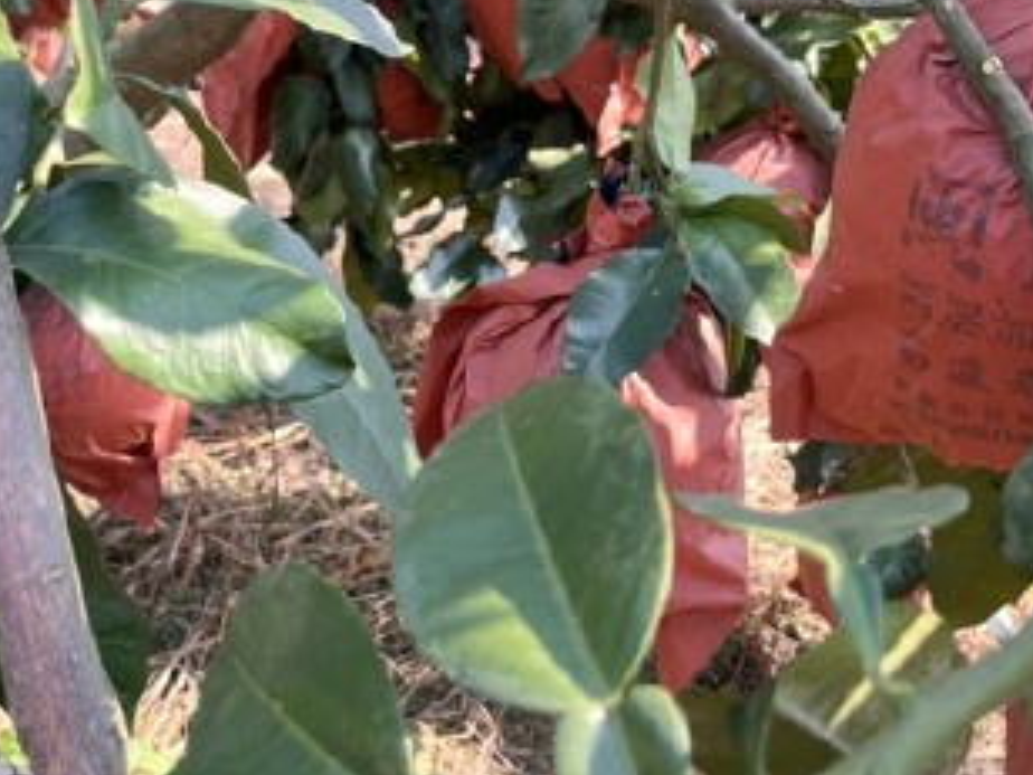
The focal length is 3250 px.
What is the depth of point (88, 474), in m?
2.443
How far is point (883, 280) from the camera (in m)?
1.602
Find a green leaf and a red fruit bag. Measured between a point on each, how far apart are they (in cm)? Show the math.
Green leaf: pixel (186, 290), depth: about 117.9 cm
Red fruit bag: pixel (659, 390), depth: about 225.1 cm
Offset in the image plane: about 33.5 cm
Depth offset = 225.1 - 117.9 = 107.2 cm
Distance = sqrt(offset in the image plane^2 + depth offset^2) = sqrt(33.5^2 + 107.2^2) = 112.3 cm
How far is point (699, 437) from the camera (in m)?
2.228
